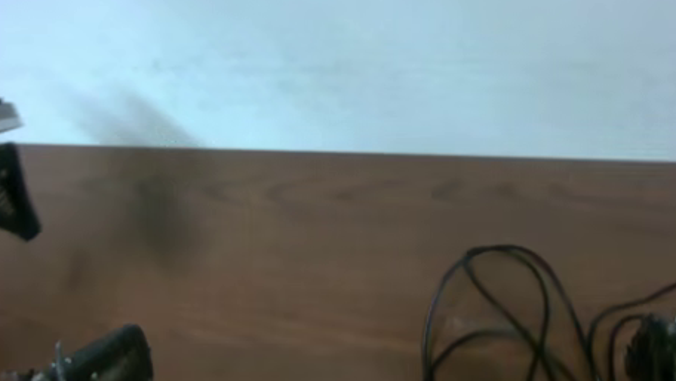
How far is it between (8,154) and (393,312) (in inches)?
14.89

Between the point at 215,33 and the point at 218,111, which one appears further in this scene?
the point at 218,111

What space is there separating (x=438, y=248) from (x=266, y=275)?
212 mm

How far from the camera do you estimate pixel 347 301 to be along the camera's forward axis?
0.542 meters

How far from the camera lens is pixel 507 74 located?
0.636 metres

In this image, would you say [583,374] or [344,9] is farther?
[344,9]

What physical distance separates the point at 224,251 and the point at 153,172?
23.1 cm

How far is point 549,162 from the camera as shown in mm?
698

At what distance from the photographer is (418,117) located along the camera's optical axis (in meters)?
0.702

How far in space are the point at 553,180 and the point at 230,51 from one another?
0.496 metres

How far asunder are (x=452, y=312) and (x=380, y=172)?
26.4 centimetres

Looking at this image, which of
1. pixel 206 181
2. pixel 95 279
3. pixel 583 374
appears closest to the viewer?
pixel 583 374

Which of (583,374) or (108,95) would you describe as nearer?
(583,374)

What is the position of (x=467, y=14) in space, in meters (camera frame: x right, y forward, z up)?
(0.165, 0.597, 0.224)

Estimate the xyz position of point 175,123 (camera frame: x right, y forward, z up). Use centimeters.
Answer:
(-25.6, 79.0, 10.6)

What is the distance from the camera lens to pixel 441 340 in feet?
1.613

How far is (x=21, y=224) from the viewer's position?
0.411 metres

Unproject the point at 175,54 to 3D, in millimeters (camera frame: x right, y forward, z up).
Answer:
(-232, 713, 197)

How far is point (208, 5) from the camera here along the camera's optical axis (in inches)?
25.89

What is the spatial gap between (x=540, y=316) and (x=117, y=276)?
0.496 m

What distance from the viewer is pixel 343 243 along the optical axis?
61.3 cm

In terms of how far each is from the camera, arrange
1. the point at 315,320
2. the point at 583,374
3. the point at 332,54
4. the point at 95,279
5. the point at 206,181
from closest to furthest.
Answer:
the point at 583,374 < the point at 315,320 < the point at 95,279 < the point at 332,54 < the point at 206,181

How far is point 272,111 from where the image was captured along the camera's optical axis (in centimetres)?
74.4
